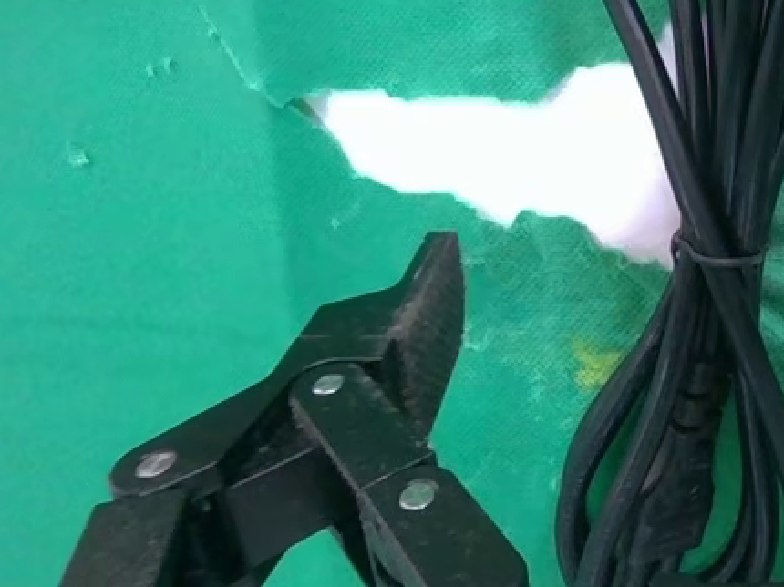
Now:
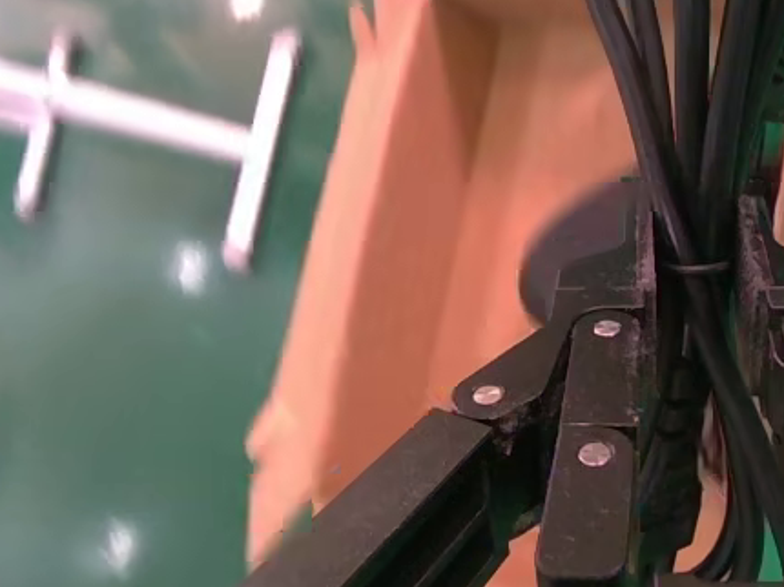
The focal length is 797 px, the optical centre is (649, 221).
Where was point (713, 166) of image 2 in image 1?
moved
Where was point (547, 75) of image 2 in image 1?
out of view
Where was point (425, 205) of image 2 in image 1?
out of view
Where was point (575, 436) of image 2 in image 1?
on the gripper
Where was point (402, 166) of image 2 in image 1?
out of view
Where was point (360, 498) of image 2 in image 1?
on the gripper
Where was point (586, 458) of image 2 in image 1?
on the gripper
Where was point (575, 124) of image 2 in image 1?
out of view
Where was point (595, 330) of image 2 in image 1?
on the gripper
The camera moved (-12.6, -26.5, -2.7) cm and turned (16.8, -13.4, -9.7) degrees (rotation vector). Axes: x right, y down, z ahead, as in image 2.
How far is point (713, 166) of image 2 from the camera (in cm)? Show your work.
Match in image 1: it moved, so can't triangulate
Depth ≈ 14.9 cm
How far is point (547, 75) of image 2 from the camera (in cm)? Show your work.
Match in image 1: out of view, so can't triangulate
Depth ≈ 39.1 cm
